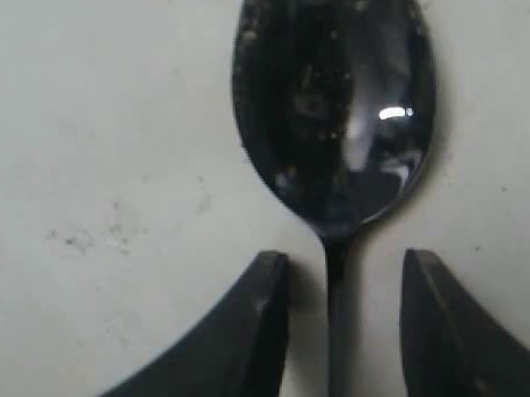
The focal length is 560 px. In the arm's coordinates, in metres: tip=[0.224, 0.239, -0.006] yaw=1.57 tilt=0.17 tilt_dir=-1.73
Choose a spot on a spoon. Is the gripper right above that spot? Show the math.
Spoon: pixel (333, 85)
Going straight down, the gripper lands at: (347, 286)
Offset right in the picture ~ -0.003 m
Offset up in the picture ~ 0.046 m
Picture right, in the arm's axes = (cos(yaw), sin(yaw)) = (cos(1.57), sin(1.57)) = (0.001, 1.000)
Picture up, in the arm's axes = (-sin(yaw), cos(yaw)) = (-1.000, 0.001)
Move = offset right * picture right + offset up * picture up = -0.003 * (0.001, 1.000) + 0.046 * (-1.000, 0.001) = (-0.046, -0.003) m
Goal = tip + move = (0.224, 0.239) + (-0.046, -0.003) = (0.178, 0.236) m
Distance to move = sqrt((-0.046)**2 + (-0.003)**2) = 0.046 m
Lined up (within 0.02 m)? 0.046 >= 0.02, so no
